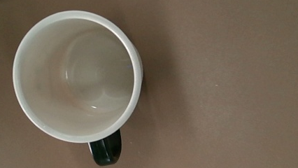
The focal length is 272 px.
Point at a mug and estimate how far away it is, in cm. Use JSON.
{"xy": [77, 75], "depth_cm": 28.4}
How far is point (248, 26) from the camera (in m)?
0.27
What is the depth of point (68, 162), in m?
0.30
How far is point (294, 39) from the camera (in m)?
0.26
